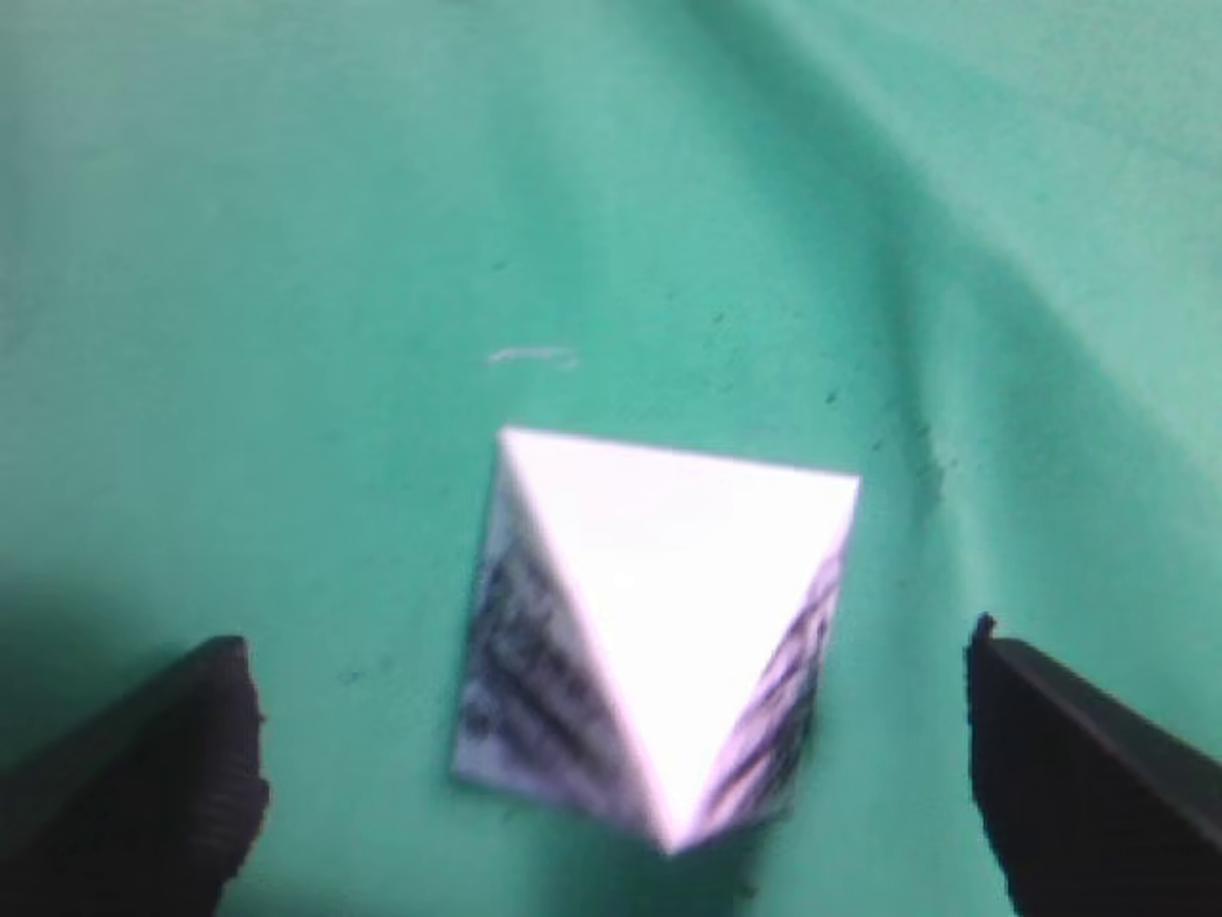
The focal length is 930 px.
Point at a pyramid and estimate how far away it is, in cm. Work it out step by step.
Location: (659, 583)
Endpoints: (474, 617), (817, 674)
Apparent span = √((817 − 474)² + (674 − 617)²) = 348 px
Real span ≈ 6.0 cm
Distance = focal length × real span / apparent span = 930 × 6.0 / 348 = 16.0 cm
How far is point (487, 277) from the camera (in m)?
0.156
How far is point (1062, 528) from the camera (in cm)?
16.1
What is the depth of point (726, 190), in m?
0.154
